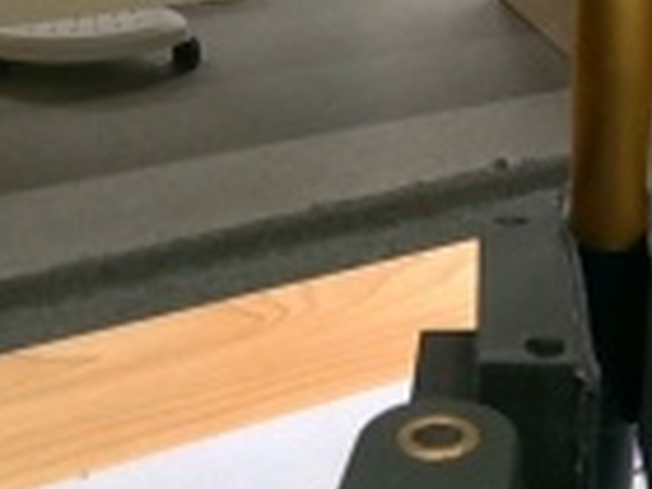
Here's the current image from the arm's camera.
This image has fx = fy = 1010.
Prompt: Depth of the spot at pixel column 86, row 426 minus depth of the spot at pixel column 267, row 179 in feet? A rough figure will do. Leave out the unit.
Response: -4

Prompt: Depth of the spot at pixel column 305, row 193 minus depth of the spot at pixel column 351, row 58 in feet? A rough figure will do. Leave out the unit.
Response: -1

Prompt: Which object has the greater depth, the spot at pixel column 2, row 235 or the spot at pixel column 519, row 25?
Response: spot at pixel column 519, row 25

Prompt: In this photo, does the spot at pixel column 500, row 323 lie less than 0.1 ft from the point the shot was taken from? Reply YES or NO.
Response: NO

